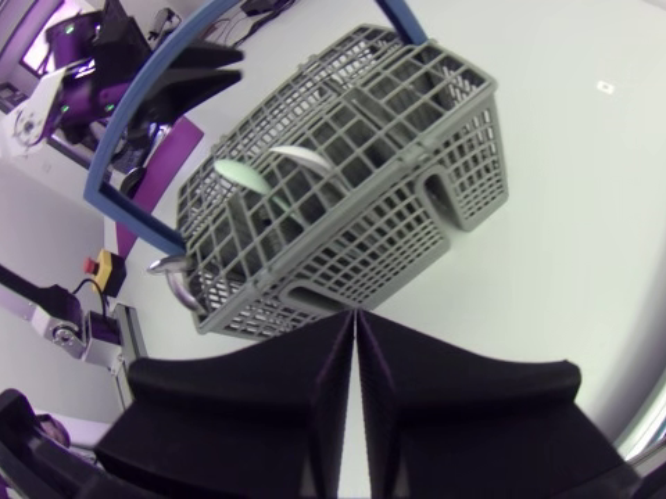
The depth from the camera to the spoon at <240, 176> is 16.4 cm.
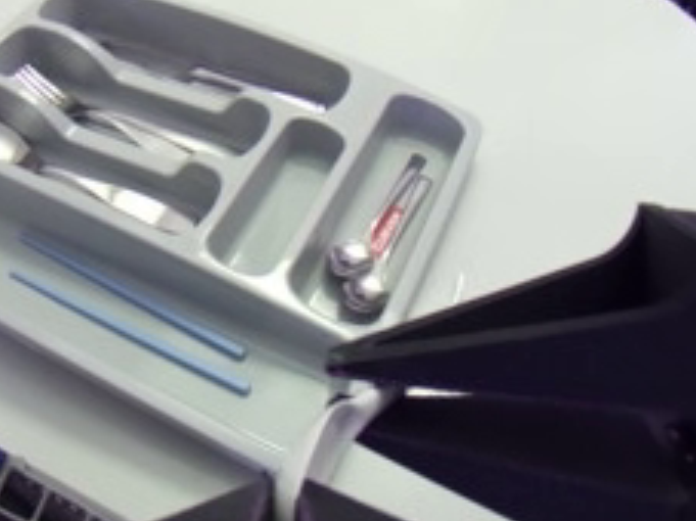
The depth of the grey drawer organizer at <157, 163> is 44.2 cm.
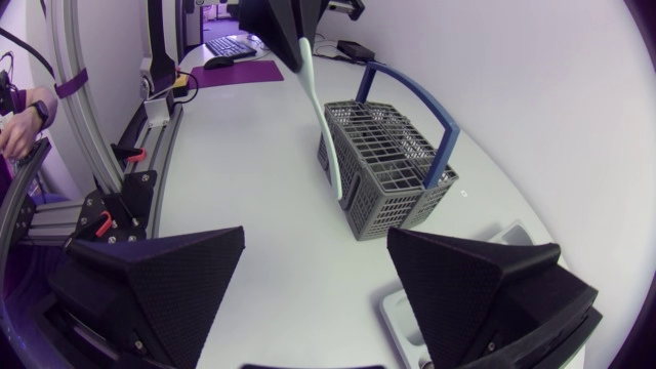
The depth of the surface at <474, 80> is 62.1 cm.
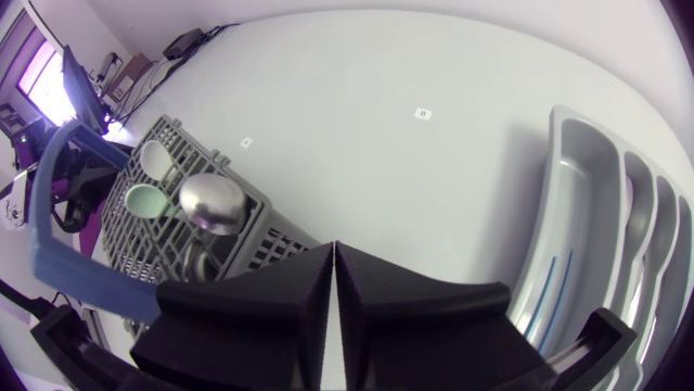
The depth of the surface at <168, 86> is 61.5 cm.
